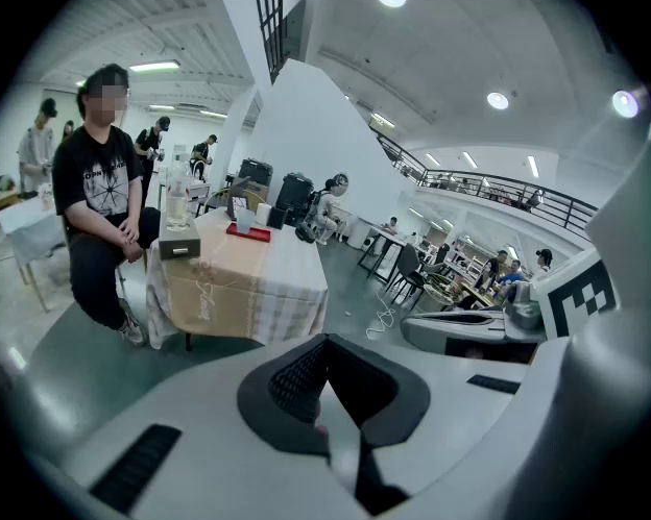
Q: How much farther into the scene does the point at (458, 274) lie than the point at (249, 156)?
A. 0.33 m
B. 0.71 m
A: B. 0.71 m
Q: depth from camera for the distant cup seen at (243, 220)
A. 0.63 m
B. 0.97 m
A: A. 0.63 m
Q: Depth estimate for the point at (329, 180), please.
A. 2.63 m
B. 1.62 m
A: A. 2.63 m
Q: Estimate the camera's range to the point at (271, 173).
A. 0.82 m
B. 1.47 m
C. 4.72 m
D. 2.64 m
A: D. 2.64 m
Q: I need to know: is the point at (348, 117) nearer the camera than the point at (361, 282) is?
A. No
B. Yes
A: A. No
